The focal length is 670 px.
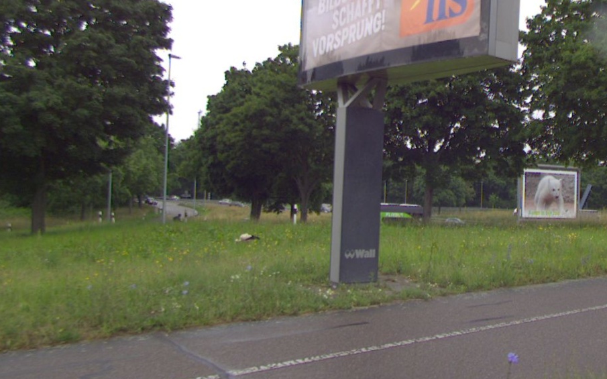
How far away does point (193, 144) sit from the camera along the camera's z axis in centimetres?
5601

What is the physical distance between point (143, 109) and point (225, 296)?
1118 inches

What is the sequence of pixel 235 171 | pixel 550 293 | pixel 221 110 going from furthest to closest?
1. pixel 221 110
2. pixel 235 171
3. pixel 550 293

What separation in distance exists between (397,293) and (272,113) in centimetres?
3416

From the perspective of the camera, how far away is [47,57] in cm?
3175

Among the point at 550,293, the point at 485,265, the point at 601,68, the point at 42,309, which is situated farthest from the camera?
the point at 601,68

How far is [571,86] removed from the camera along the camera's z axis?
2925 cm

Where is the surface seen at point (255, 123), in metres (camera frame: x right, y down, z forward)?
(-2.84, -3.90, 42.20)

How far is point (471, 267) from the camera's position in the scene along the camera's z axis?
922 cm

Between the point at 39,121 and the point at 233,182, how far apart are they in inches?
1060

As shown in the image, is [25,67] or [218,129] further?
[218,129]

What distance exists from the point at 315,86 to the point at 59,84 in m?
22.8

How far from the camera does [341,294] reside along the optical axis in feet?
26.1

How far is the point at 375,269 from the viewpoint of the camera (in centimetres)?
960

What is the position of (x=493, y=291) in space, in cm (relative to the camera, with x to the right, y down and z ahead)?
(240, 125, 817)

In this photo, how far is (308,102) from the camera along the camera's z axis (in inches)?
1801

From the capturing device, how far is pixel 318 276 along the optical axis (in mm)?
9038

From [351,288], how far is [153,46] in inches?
1111

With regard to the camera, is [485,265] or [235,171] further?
[235,171]

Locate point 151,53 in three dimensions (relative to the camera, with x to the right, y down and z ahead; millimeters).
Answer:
(-7891, -6953, 37239)

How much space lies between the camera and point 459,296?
26.0ft

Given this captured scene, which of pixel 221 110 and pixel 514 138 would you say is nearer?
pixel 514 138

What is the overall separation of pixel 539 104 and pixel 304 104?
16039 mm
